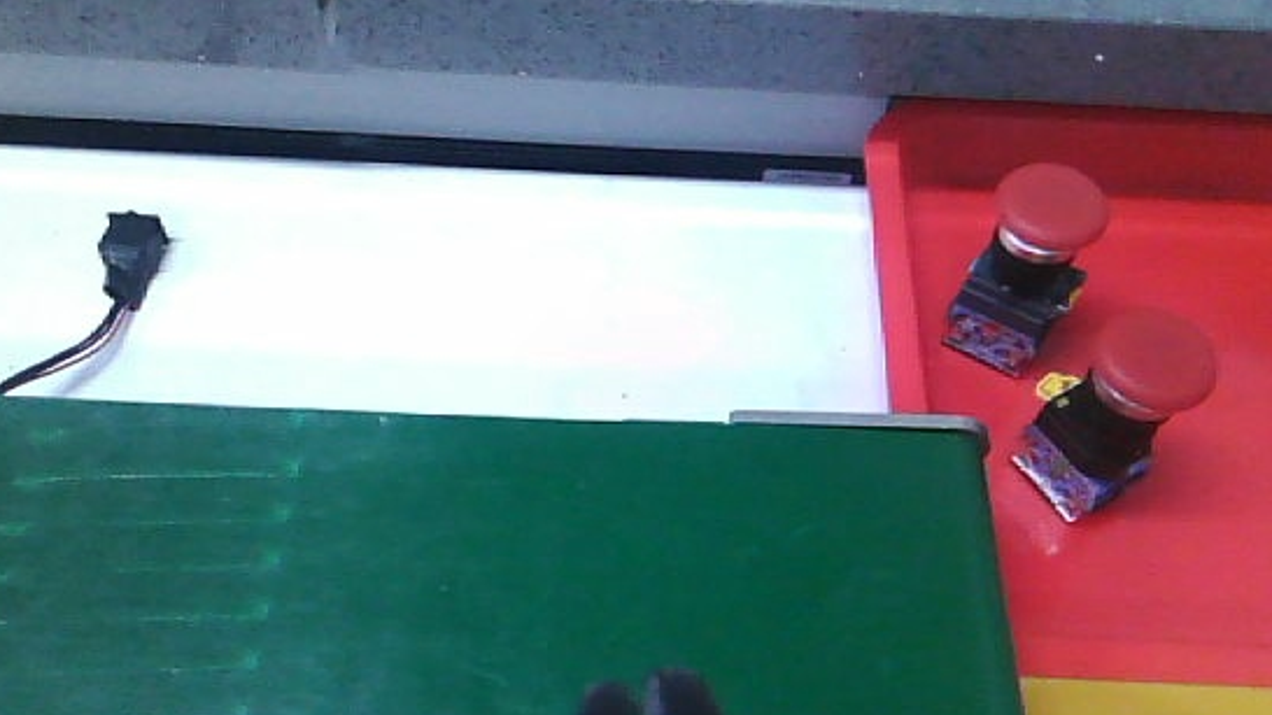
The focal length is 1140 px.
(1) Looking at the frame, which way is the red button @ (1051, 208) from the red tray @ (1233, 569), up or down?
Solution: up
(2) Is the red button over 20 mm across? Reply YES or NO.
Solution: YES
